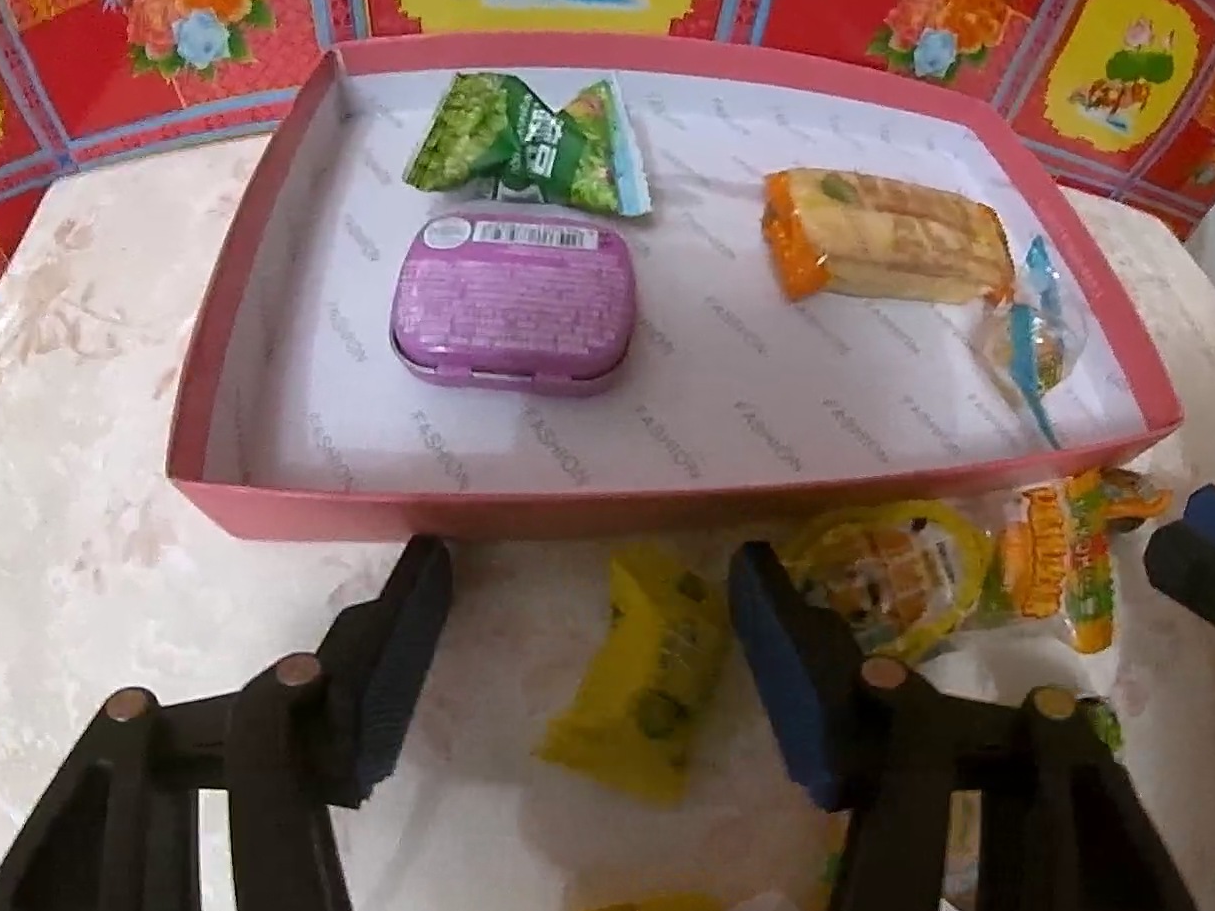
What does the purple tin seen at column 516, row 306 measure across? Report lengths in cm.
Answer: 5.9 cm
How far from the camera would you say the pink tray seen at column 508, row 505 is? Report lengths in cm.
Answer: 10.5 cm
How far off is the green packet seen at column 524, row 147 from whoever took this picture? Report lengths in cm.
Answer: 16.1 cm
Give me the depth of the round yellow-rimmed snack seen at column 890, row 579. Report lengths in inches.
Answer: 4.4 in
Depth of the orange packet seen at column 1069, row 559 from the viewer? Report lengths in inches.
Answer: 3.7 in
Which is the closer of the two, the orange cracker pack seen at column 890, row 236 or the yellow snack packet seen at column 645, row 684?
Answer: the yellow snack packet
